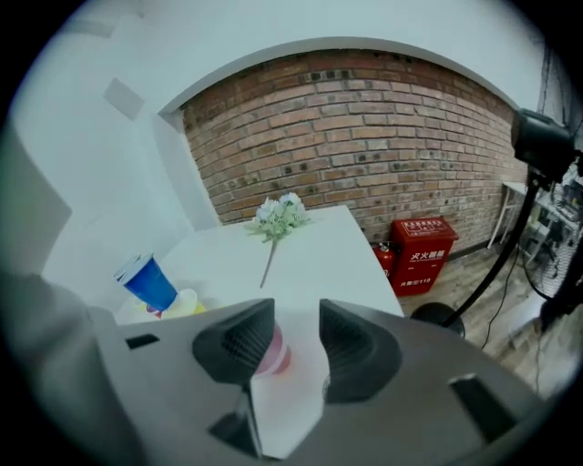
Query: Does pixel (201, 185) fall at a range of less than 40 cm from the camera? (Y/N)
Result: N
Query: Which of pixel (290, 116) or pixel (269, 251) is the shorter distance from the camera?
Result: pixel (269, 251)
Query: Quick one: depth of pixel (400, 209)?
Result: 70.8 cm
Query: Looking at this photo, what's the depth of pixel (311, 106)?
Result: 49.0 cm
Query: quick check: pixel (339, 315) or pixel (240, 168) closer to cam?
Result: pixel (339, 315)
